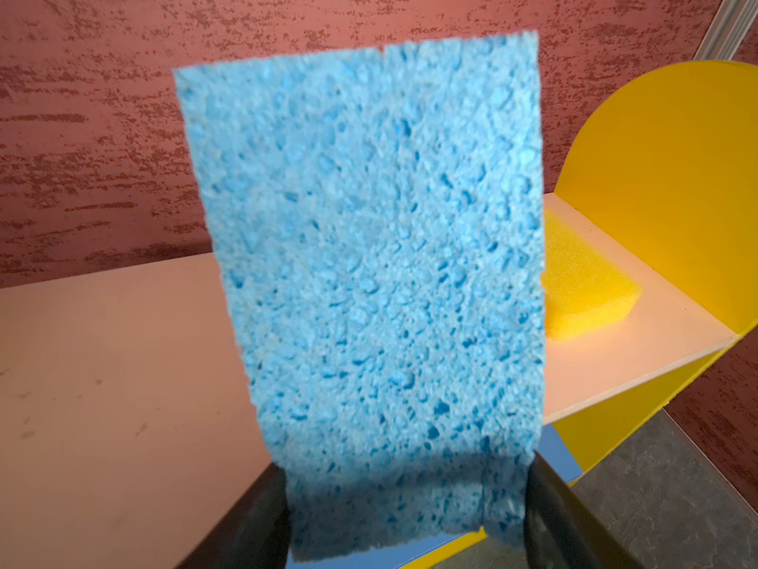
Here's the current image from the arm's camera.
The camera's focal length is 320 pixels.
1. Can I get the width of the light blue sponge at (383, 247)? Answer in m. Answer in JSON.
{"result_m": 0.069}
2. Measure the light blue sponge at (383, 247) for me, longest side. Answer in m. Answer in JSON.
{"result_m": 0.110}
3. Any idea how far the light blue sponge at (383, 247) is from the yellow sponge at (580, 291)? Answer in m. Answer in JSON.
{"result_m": 0.187}
